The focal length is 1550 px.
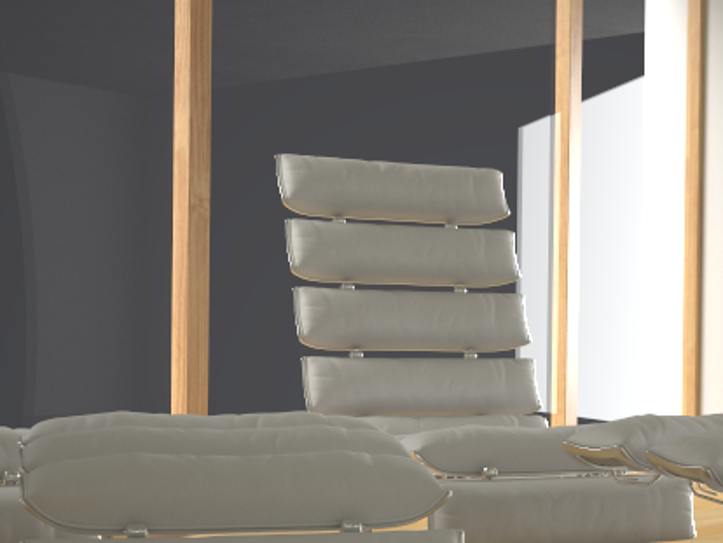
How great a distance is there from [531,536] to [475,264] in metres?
0.93

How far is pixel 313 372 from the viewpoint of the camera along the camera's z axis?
10.8 ft

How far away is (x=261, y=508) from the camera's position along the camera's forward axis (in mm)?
2058

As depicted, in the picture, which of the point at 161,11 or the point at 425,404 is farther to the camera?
the point at 161,11

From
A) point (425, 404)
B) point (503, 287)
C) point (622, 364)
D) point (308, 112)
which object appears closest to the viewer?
point (425, 404)

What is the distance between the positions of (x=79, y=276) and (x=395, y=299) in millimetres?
1128

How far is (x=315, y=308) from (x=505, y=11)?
2.56m

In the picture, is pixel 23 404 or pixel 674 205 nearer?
pixel 23 404

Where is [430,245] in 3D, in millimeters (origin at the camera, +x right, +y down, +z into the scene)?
(157, -59, 3500)

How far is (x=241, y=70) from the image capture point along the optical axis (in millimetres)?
4641

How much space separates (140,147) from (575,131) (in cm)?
210

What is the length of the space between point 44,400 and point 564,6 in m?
2.75

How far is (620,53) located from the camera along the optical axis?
6.18m

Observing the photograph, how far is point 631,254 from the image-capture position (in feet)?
20.4

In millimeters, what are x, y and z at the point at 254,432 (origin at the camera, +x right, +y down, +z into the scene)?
(-155, 234, 2266)

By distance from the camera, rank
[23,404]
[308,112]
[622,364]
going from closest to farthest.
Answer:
1. [23,404]
2. [308,112]
3. [622,364]

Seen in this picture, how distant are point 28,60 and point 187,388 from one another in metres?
1.00

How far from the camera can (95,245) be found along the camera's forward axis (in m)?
4.23

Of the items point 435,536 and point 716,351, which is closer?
point 435,536

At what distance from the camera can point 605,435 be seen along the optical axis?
237cm

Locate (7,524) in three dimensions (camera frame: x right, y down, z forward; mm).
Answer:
(-574, 414, 2566)

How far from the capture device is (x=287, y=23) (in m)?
4.78

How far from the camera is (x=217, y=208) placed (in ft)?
14.9
